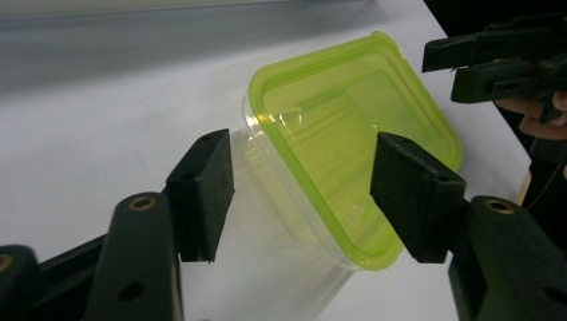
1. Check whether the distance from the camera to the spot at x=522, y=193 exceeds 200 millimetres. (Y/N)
Y.
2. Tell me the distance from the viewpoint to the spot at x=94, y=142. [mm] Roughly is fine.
The spot at x=94, y=142 sits 135 millimetres from the camera.
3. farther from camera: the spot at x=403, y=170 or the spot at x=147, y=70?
Of the spot at x=403, y=170 and the spot at x=147, y=70, the one sitting further away is the spot at x=147, y=70.
